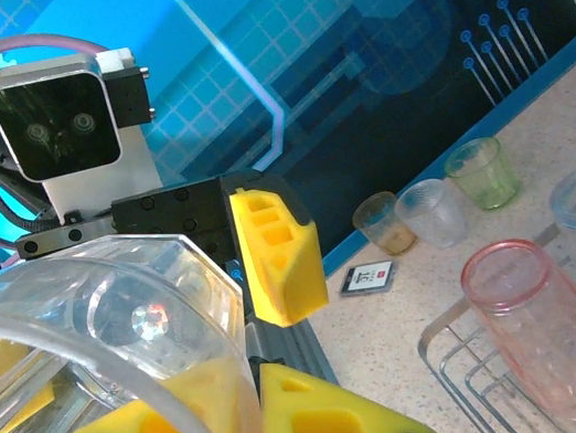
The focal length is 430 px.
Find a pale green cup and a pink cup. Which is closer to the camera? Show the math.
Pale green cup: pixel (487, 172), depth ≈ 53.5 cm
Pink cup: pixel (530, 321), depth ≈ 28.9 cm
Comparison: 28.9 < 53.5
Closer: pink cup
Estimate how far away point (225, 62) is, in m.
0.666
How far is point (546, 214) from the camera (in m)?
0.515
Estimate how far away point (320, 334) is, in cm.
65.5
